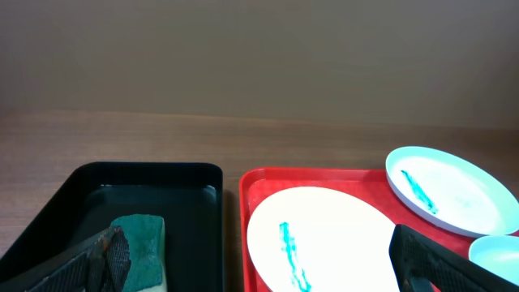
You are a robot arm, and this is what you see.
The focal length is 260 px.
> fingers to the white plate at (310, 219) how far
roughly 260 mm
> How far is the sponge displaced sideways from the gripper fingers?
left 120 mm
> Hey, is the red tray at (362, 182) within 200 mm of your fingertips right now? Reply YES or NO.
NO
> Along the approach direction, how far is the sponge past the fingertips?
roughly 135 mm
